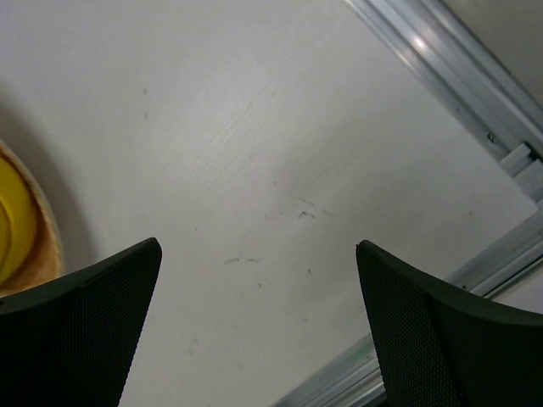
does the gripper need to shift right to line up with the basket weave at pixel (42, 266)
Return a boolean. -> false
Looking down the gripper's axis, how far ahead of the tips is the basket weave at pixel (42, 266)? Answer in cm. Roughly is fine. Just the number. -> 8
